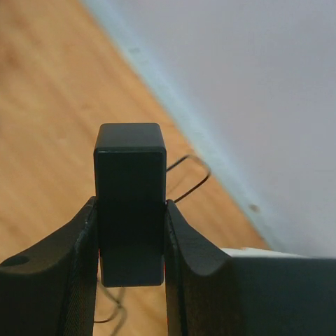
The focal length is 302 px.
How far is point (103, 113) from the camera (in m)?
0.41
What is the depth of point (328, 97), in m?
0.30
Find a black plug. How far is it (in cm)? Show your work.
Position in the image: (129, 182)
Edge pixels: (97, 204), (165, 204)
Span in the image = 165 − 97 = 68 px
Real span ≈ 2.9 cm
Distance = focal length × real span / span in the image = 302 × 2.9 / 68 = 12.9 cm
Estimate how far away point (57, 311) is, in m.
0.07
